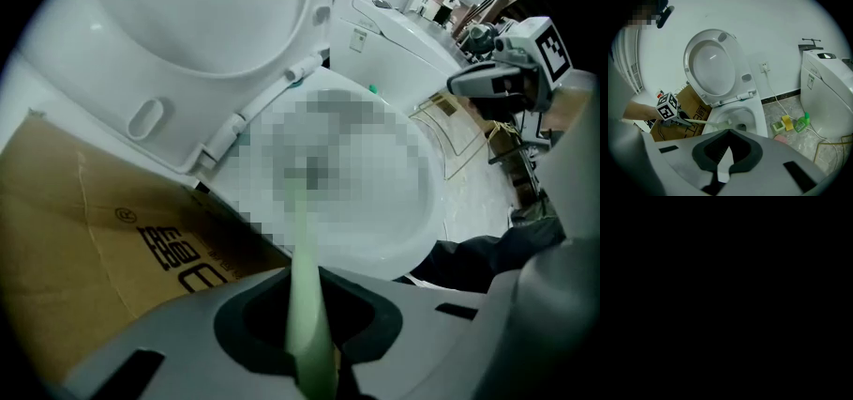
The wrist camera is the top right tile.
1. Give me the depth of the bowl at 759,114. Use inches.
Approximately 8.9 inches.
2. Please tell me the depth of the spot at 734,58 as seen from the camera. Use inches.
Approximately 8.0 inches.
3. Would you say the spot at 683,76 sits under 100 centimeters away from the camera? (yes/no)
Yes.
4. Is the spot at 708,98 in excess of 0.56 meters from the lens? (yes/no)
No.
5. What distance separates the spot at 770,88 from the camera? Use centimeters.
Approximately 50.1 centimeters.
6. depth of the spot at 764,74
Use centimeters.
Approximately 43.3 centimeters.
